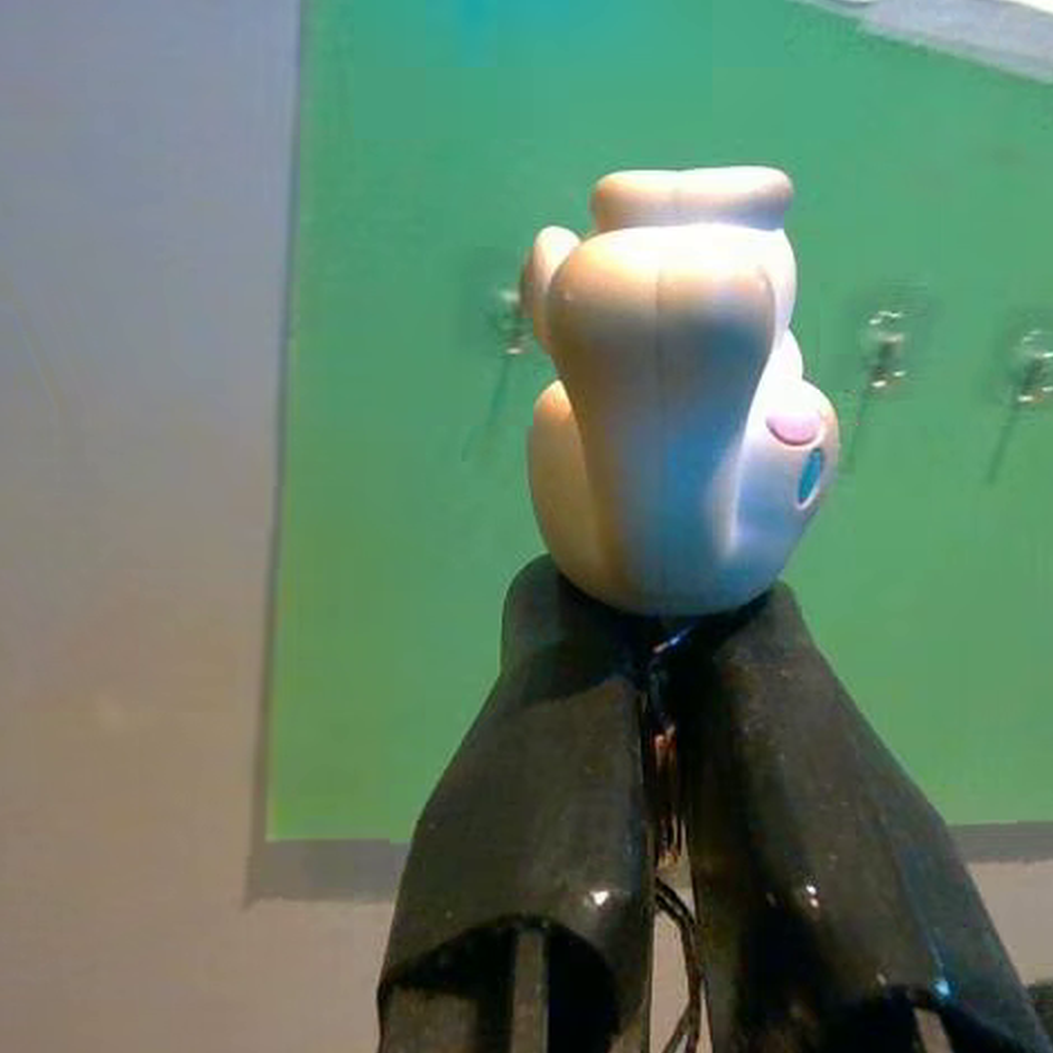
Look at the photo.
Give your best guess for how wide the white figure charm is. (in centimetres) No need to be exact. Use a full sentence.
Answer:
Measured across, the white figure charm comes to 2 cm.
How long is the white figure charm please? (in centimetres) No need to be exact. Use a full sentence.
Answer:
Physically, the white figure charm is about 4 cm in length.
Which one is closer to the lens, the green board or the white figure charm, in this image? Use a full sentence.
Answer:
Of the green board and the white figure charm, the one in front from the camera's view is the white figure charm.
